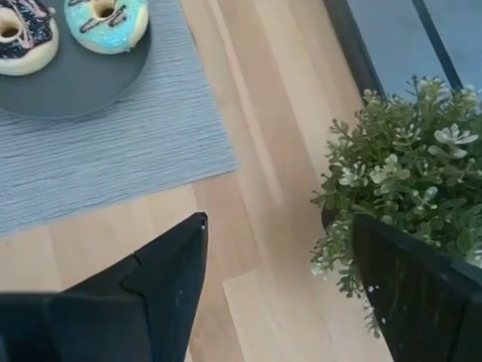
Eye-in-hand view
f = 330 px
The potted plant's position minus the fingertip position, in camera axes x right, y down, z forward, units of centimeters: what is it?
(11.2, -3.0, 8.6)
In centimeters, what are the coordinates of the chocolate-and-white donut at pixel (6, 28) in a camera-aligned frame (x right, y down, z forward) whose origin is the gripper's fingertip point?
(-24.0, -16.2, 19.9)
